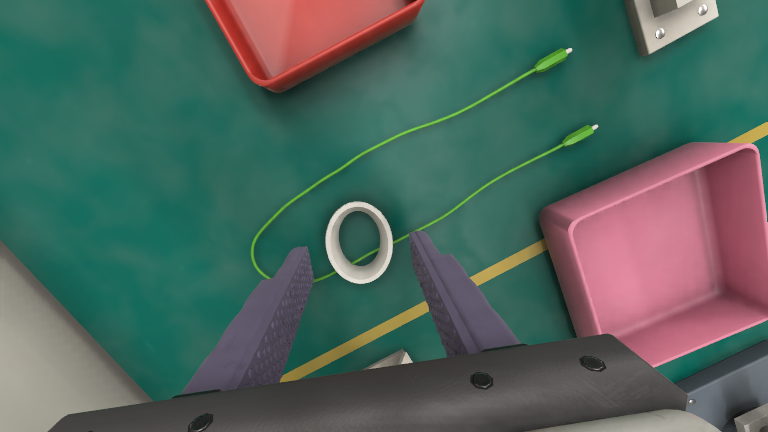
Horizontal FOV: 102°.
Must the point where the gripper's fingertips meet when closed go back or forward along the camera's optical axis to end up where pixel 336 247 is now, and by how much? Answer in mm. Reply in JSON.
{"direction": "forward", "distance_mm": 23}

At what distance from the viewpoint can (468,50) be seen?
0.21 metres

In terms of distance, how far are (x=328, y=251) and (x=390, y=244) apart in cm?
4.4

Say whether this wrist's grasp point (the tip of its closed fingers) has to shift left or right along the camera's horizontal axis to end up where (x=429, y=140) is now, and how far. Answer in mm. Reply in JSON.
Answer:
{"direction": "right", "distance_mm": 47}

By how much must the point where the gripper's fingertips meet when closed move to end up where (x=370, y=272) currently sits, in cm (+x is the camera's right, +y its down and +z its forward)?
(0.5, 1.6, 2.7)

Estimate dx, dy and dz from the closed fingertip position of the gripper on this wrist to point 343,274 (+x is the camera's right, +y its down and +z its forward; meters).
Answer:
(-0.015, 0.016, 0.023)

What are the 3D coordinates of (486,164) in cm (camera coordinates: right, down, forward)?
(7.5, -3.8, 23.0)

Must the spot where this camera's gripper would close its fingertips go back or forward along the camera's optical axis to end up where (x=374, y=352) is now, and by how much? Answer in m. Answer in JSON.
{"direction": "forward", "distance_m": 0.056}

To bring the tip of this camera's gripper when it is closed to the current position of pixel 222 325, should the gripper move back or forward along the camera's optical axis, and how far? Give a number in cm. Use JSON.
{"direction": "forward", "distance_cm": 4.1}

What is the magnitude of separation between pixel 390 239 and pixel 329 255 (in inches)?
1.77

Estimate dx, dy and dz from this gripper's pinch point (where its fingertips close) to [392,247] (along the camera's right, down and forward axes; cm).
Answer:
(2.1, -0.4, 2.0)

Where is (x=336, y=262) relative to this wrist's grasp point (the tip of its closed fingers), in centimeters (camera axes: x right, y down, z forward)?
(-1.9, 0.7, 2.1)

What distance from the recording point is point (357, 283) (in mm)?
246

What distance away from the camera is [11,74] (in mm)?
195

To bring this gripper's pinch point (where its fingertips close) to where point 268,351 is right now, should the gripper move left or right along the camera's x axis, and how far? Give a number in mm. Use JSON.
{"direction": "left", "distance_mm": 27}

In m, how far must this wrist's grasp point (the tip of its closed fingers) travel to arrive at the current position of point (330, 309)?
0.07

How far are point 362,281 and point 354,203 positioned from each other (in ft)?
0.19

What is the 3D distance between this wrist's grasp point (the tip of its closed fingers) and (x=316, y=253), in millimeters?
48

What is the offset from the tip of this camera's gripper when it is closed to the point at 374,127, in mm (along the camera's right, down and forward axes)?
(8, -87, 12)

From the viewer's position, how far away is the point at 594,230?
0.24 m
